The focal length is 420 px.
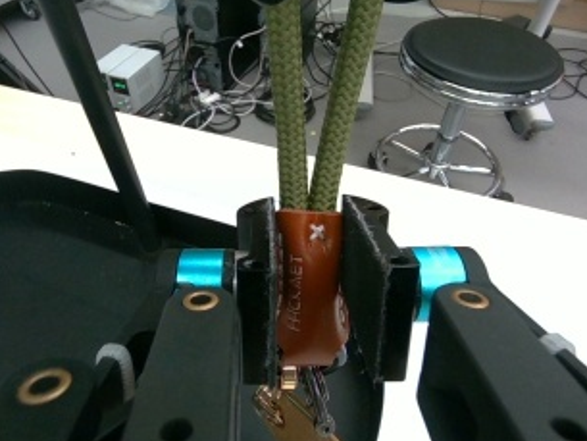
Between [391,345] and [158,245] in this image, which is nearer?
[391,345]

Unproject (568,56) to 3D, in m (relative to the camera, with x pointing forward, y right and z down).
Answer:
(1.873, 1.182, -0.706)

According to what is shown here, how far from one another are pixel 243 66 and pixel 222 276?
62.15 inches

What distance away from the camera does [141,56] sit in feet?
4.364

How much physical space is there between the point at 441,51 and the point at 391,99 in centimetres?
70.9

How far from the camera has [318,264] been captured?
97 mm

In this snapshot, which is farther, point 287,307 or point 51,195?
point 51,195

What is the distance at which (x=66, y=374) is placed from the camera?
5.3cm

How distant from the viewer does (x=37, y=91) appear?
1.201 m

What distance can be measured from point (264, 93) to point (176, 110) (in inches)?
12.53

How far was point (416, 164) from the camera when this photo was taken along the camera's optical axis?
1272mm

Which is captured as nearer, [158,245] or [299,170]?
[299,170]

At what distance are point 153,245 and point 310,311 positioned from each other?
17.2 cm

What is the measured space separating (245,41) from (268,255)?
5.040ft

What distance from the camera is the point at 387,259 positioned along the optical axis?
7.6cm

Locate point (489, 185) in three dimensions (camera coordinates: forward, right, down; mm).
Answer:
(1215, 551, -98)

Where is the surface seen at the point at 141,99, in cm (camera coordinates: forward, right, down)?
(133.7, -49.9, -39.8)

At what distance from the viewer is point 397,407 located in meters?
0.202

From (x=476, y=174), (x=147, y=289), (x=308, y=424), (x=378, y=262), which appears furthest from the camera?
(x=476, y=174)

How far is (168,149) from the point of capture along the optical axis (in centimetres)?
34.0

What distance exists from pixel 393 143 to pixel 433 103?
370 mm

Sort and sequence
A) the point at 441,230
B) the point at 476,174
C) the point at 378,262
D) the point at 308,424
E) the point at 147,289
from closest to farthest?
the point at 378,262
the point at 308,424
the point at 147,289
the point at 441,230
the point at 476,174

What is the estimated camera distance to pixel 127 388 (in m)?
0.062
